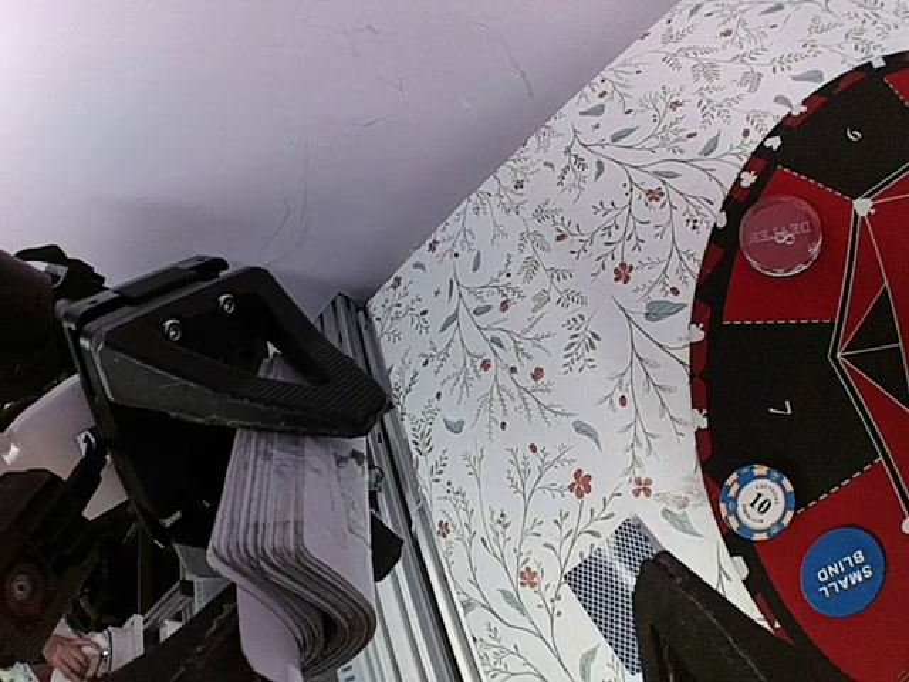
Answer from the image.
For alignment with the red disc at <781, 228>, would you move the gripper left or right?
right
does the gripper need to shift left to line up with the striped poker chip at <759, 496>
nope
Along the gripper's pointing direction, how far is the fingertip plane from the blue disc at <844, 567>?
~4.7 centimeters
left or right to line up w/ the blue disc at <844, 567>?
right
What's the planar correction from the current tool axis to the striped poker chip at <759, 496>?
right by 16.3 centimeters, down by 8.3 centimeters
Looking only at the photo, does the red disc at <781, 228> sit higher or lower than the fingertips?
higher
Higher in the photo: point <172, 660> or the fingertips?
the fingertips
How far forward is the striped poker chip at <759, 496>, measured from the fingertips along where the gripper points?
~9.8 centimeters
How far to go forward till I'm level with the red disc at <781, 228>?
~21.2 centimeters
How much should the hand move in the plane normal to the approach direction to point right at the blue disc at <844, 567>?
right by 20.3 centimeters, down by 9.7 centimeters
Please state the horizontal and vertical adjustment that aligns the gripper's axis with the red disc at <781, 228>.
right by 21.8 centimeters, up by 4.0 centimeters
